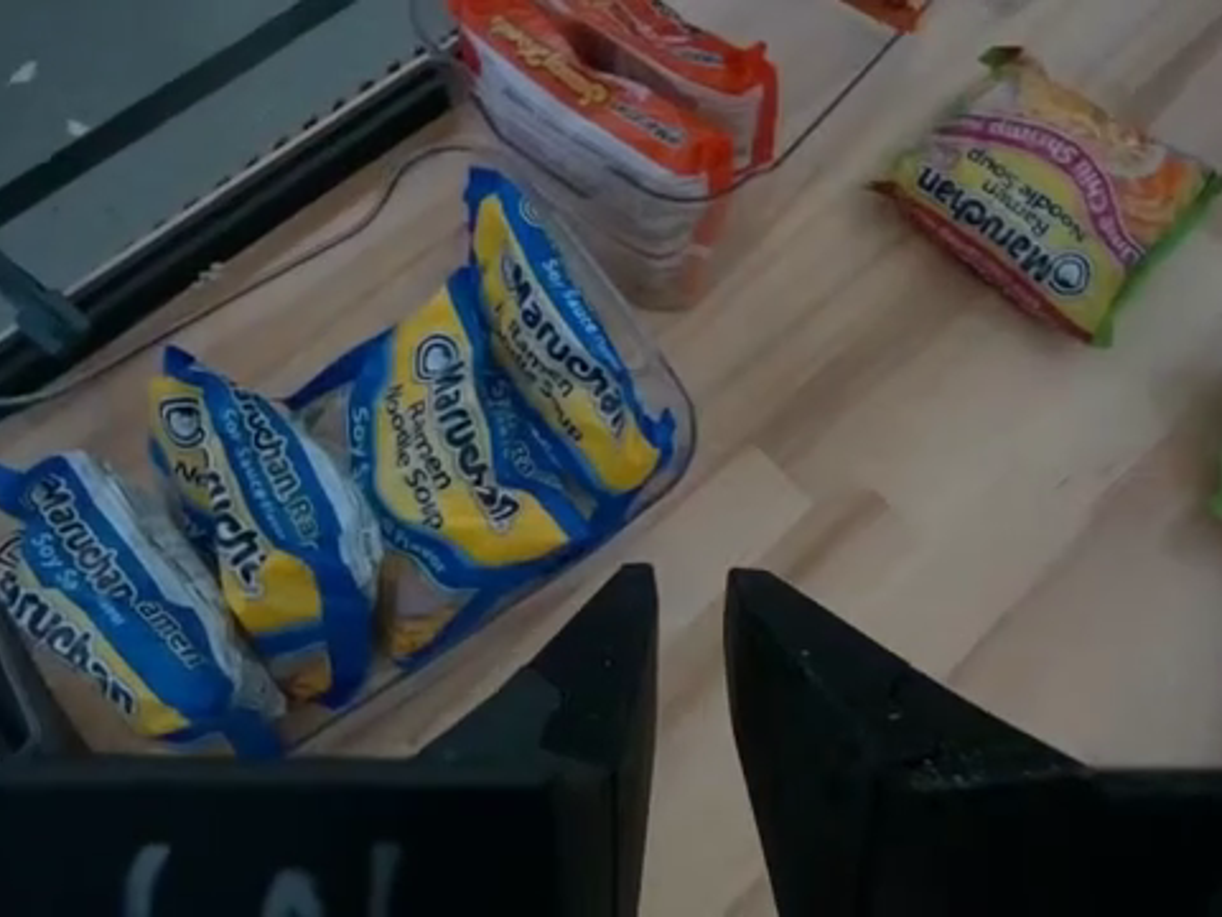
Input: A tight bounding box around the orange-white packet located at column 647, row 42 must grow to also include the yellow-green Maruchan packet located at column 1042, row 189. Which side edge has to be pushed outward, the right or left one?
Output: right
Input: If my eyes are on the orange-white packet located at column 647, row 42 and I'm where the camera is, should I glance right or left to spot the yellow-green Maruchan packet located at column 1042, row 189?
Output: right
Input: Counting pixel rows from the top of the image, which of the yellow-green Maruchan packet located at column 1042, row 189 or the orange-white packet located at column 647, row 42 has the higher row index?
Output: the yellow-green Maruchan packet
